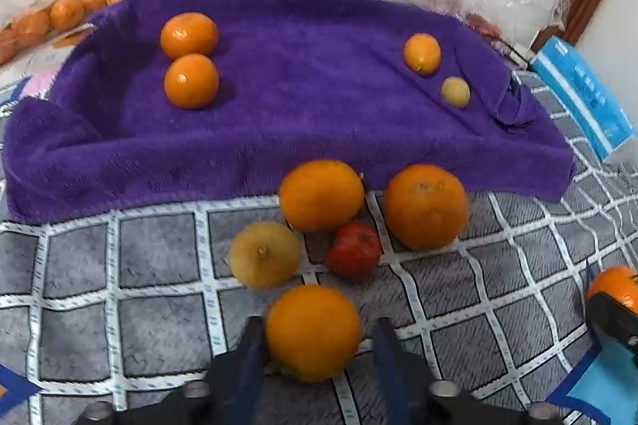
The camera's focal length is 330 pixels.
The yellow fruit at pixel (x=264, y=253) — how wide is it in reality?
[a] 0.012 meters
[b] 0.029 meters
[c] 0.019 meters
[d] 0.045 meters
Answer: b
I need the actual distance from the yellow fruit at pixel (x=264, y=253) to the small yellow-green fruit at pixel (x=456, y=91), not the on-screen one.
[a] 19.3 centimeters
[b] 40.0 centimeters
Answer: a
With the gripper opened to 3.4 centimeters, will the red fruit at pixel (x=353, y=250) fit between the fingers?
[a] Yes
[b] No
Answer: a
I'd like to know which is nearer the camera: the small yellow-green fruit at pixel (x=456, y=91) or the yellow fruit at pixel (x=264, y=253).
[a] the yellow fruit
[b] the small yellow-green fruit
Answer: a
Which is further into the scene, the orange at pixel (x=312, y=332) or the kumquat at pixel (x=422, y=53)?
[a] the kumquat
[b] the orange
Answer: a
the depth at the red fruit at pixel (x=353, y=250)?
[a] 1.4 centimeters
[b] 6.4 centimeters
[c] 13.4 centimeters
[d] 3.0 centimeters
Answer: c
